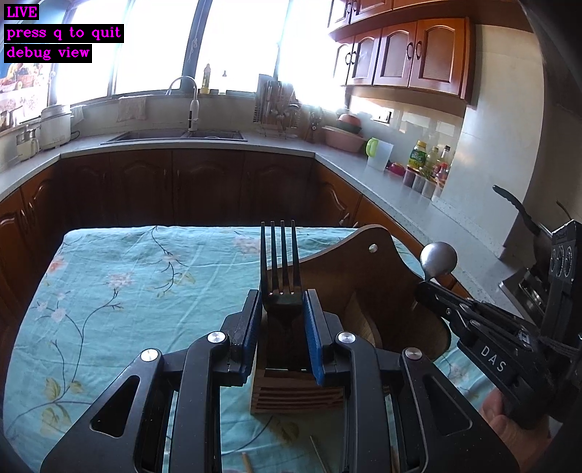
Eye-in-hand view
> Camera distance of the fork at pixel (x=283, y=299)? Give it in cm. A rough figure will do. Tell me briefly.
Around 12 centimeters.
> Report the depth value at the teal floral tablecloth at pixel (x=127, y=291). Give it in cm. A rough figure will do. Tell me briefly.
26 centimeters.
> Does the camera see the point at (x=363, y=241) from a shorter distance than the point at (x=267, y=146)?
Yes
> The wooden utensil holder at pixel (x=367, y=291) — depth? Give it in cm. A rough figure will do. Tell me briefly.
Roughly 16 centimeters from the viewpoint.
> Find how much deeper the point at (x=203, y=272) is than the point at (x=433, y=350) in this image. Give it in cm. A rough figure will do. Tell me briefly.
The point at (x=203, y=272) is farther by 20 centimeters.
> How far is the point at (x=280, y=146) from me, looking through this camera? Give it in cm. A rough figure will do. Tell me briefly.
That's 108 centimeters.
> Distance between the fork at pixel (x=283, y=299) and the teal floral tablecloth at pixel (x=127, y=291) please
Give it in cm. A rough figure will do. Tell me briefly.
My estimate is 27 centimeters.
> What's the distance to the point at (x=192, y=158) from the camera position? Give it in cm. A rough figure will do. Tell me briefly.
Roughly 97 centimeters from the viewpoint.
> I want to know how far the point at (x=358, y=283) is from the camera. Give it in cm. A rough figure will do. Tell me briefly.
It's about 16 centimeters away.
